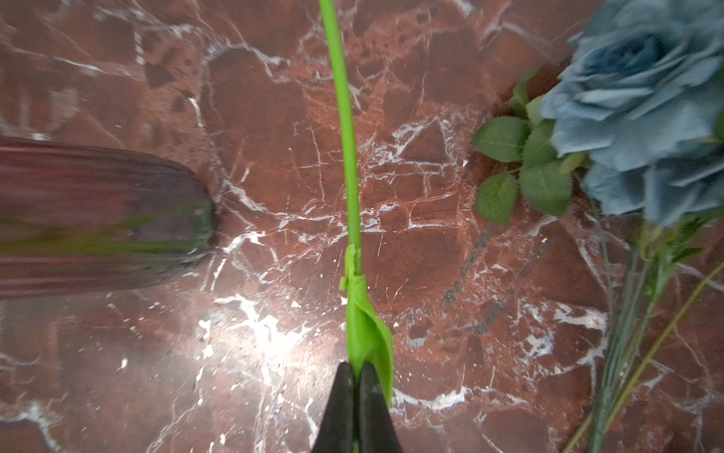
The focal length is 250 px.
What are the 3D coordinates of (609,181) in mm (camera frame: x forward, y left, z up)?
(180, -182, 31)

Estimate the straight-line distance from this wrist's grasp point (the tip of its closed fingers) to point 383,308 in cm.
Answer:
15.4

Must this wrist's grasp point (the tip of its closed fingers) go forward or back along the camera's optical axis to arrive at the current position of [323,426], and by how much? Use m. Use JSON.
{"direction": "back", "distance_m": 0.031}

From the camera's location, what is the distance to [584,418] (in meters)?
0.245

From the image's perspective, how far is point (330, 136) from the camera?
24.3 centimetres

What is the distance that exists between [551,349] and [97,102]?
19.30 inches

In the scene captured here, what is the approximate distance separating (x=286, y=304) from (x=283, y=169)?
0.121 metres

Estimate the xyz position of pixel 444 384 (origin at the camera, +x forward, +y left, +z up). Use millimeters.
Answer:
(246, -88, -142)

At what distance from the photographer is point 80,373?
0.249 metres

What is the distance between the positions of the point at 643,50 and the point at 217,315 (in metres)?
0.359

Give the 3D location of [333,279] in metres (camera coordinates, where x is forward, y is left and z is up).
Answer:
(0.245, 0.019, -0.047)

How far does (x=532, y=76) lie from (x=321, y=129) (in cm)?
20.5

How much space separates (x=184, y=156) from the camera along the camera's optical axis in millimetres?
244

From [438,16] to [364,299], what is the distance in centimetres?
26.8

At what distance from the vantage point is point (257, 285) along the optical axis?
24.6 cm

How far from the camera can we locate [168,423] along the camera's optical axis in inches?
9.80

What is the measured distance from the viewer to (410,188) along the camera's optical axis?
24.3 cm

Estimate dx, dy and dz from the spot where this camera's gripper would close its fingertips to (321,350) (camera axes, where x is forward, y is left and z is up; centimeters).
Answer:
(15.1, 3.2, -6.0)

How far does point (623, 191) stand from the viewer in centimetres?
17.9

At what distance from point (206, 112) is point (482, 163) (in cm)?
26.8

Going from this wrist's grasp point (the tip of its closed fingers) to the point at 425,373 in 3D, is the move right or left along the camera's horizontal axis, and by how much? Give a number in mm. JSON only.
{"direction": "right", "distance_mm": 69}

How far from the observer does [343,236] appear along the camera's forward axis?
24.4 cm
